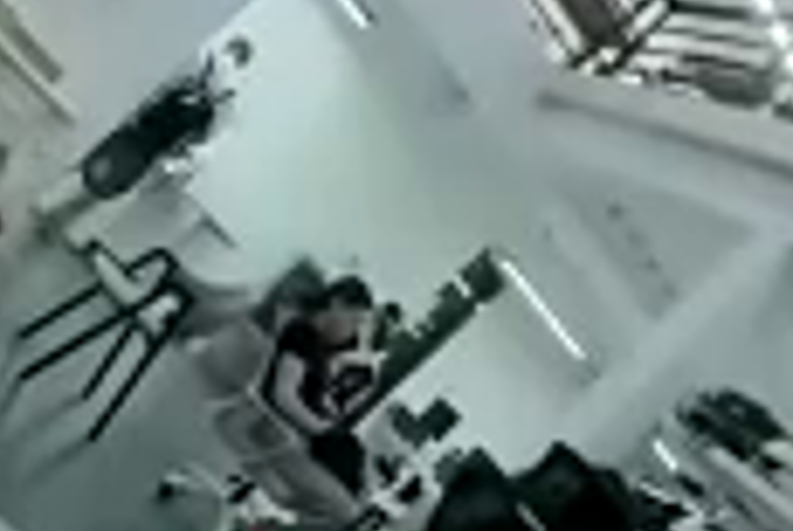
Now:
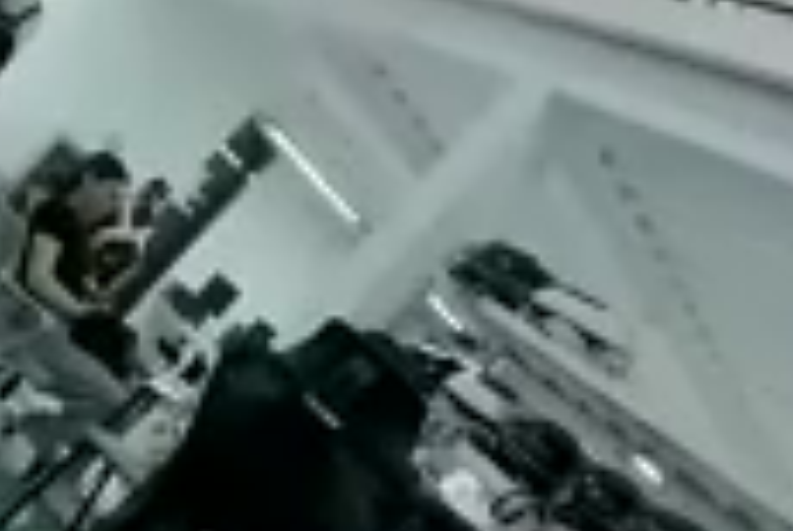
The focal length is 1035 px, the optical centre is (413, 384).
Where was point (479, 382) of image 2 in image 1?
[703, 530]
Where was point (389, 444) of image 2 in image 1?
out of view
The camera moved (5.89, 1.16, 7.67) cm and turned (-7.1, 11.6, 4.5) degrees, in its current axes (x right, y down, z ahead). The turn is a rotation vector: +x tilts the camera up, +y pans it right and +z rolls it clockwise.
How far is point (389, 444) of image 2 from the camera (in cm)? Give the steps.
In image 1: out of view, so can't triangulate
Depth by eye ≈ 221.7 cm
